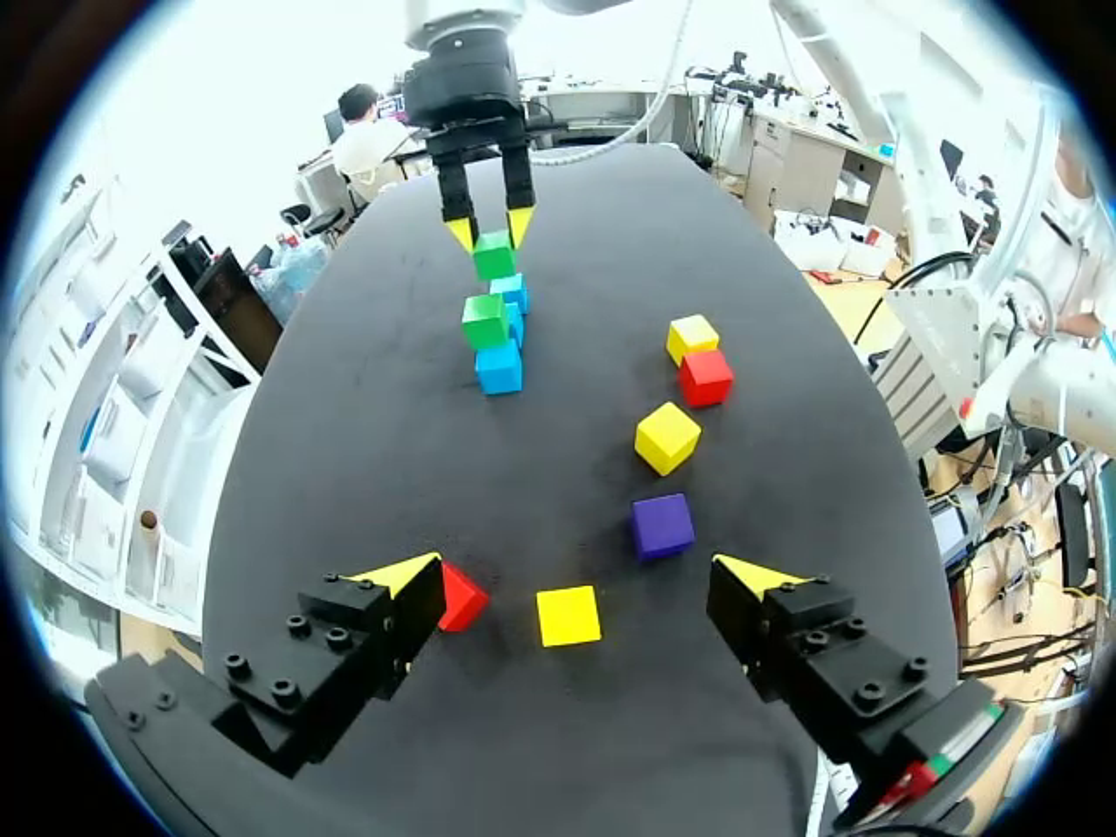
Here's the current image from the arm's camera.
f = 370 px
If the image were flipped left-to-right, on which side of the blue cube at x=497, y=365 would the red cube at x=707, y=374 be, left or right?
left
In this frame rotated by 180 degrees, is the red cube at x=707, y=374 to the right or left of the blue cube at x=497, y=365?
left
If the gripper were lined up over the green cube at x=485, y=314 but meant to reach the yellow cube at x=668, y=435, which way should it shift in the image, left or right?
right
